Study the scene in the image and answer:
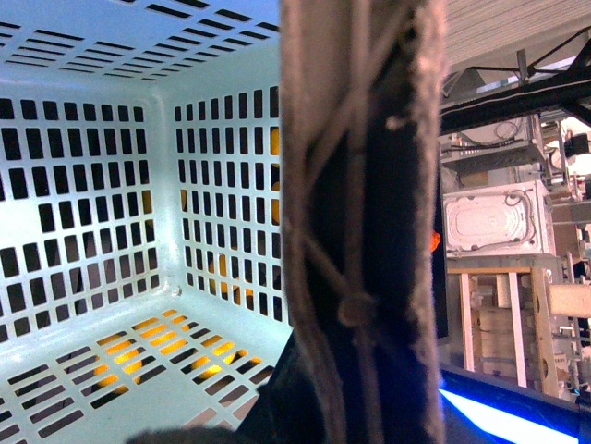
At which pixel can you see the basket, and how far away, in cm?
(93,213), 30.2 cm

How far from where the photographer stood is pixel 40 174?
0.881 feet

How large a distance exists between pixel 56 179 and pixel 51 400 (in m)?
0.157

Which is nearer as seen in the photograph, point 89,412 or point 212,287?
point 89,412

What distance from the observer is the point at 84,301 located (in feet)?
1.019

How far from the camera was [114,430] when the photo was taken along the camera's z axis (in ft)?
0.753

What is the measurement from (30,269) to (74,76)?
147 mm

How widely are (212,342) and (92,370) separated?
9.0 centimetres

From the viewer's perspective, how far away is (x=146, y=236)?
344mm

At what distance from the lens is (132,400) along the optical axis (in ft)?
0.823

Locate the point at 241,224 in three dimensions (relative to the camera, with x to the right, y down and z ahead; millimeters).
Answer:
(-43, -2, 299)

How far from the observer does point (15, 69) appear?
0.245 metres

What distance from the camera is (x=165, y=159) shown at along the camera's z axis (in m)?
0.333

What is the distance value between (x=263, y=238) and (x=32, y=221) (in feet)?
0.562

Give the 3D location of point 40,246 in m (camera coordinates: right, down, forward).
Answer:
(-0.194, 0.015, 0.277)

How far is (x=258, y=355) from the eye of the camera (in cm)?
28.9
